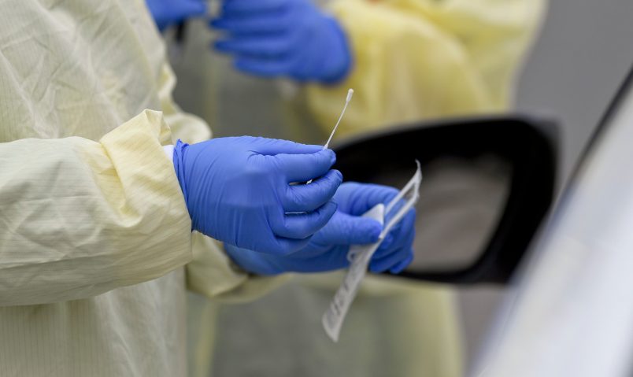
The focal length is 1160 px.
range the nasal swab at <337, 123> to the blue nitrile glove at <342, 238> (inches): 4
